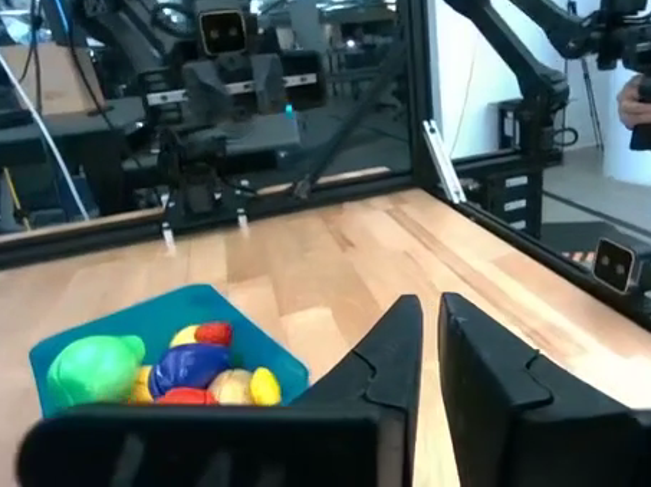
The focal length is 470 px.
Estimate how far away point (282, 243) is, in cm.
62.6
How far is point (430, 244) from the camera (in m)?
0.577
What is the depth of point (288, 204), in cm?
73.7
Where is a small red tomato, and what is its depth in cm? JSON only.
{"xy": [213, 334], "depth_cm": 33.7}
